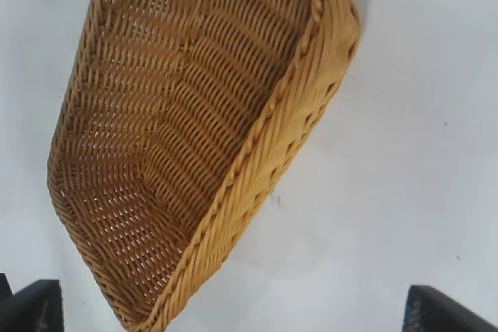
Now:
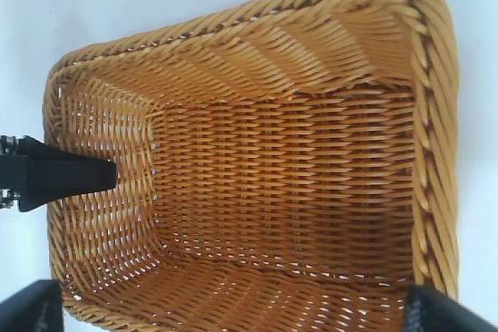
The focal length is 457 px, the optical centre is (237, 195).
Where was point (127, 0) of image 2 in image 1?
hidden
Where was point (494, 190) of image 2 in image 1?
out of view
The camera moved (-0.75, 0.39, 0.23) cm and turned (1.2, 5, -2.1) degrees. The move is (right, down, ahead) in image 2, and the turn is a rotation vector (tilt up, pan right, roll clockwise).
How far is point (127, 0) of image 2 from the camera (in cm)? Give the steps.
In image 1: hidden, so can't triangulate
Depth ≈ 39.4 cm
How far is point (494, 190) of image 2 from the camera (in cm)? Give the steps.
In image 1: out of view, so can't triangulate
Depth ≈ 23.3 cm
